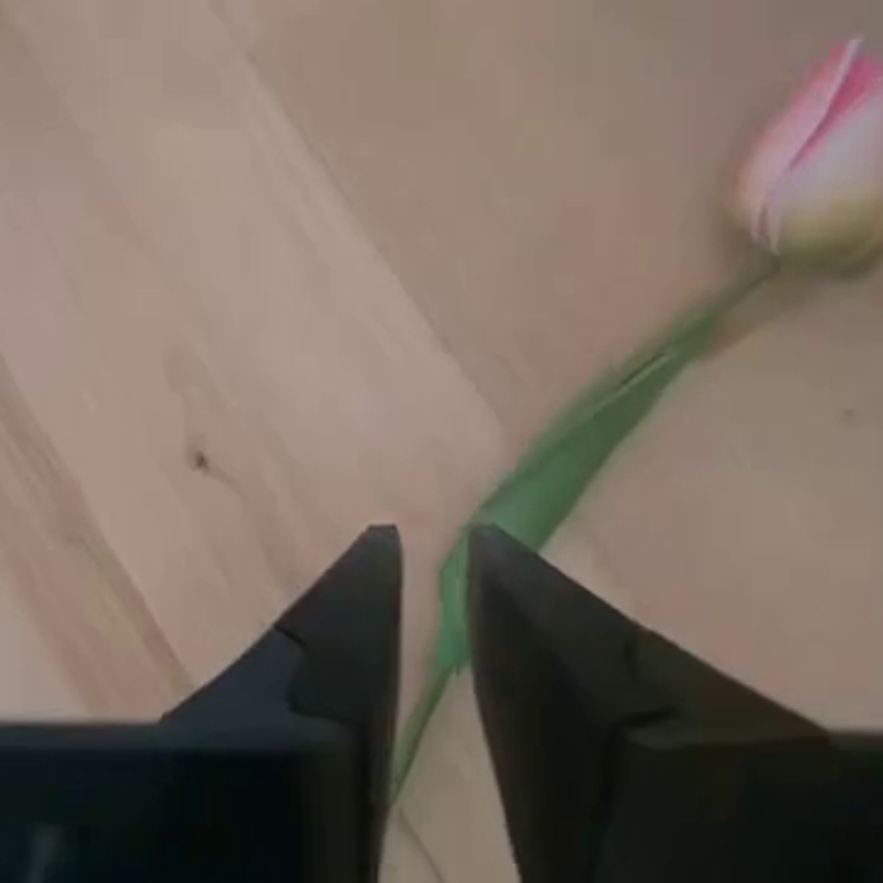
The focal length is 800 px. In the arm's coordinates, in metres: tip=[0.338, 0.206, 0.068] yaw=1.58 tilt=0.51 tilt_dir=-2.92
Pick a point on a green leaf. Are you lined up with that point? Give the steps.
Green leaf: pixel (535, 499)
Where the gripper would land: (440, 564)
Gap right in the picture: about 0.022 m
Gap up in the picture: about 0.016 m
Picture right, in the arm's axes = (cos(yaw), sin(yaw)) = (cos(1.58), sin(1.58)) = (-0.009, 1.000)
Picture up, in the arm's axes = (-sin(yaw), cos(yaw)) = (-1.000, -0.009)
Move = gap right * picture right + gap up * picture up = 0.022 * (-0.009, 1.000) + 0.016 * (-1.000, -0.009) = (-0.016, 0.022) m
Target = tip + move = (0.338, 0.206) + (-0.016, 0.022) = (0.322, 0.228) m
Length of the move = sqrt((-0.016)^2 + 0.022^2) = 0.027 m
Lined up (within 0.02 m)? 0.027 >= 0.02, so no
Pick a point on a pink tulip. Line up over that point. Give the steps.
Pink tulip: pixel (844, 163)
Where the gripper would land: (440, 564)
Gap right in the picture: about 0.088 m
Gap up in the picture: about 0.086 m
Picture right, in the arm's axes = (cos(yaw), sin(yaw)) = (cos(1.58), sin(1.58)) = (-0.009, 1.000)
Picture up, in the arm's axes = (-sin(yaw), cos(yaw)) = (-1.000, -0.009)
Move = gap right * picture right + gap up * picture up = 0.088 * (-0.009, 1.000) + 0.086 * (-1.000, -0.009) = (-0.087, 0.087) m
Target = tip + move = (0.338, 0.206) + (-0.087, 0.087) = (0.251, 0.293) m
Length of the move = sqrt((-0.087)^2 + 0.087^2) = 0.123 m
Lined up before the move (within 0.02 m)? 0.123 >= 0.02, so no
